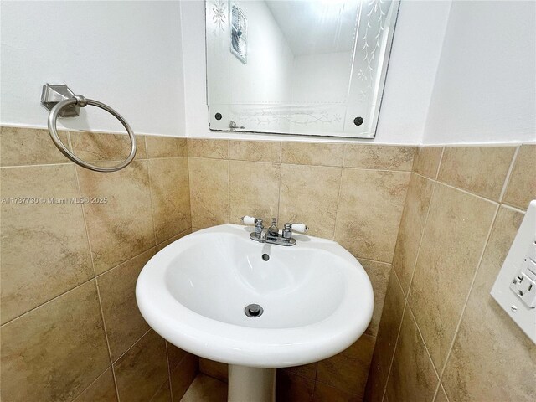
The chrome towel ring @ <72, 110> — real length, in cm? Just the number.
21.0
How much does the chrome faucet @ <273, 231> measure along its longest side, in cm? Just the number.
19.0
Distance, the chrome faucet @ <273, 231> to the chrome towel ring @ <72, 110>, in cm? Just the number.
53.6
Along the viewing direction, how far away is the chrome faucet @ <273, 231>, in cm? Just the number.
73.0
